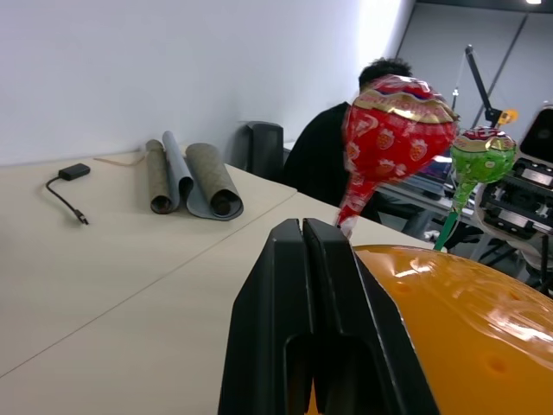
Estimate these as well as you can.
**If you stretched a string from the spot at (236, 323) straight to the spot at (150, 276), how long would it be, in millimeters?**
Approx. 380 mm.

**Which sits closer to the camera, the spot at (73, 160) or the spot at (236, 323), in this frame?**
The spot at (236, 323).

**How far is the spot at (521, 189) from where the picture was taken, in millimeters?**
Approx. 239 mm.

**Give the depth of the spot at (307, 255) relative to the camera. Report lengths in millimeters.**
Approx. 72 mm.

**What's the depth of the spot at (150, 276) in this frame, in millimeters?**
Approx. 412 mm.

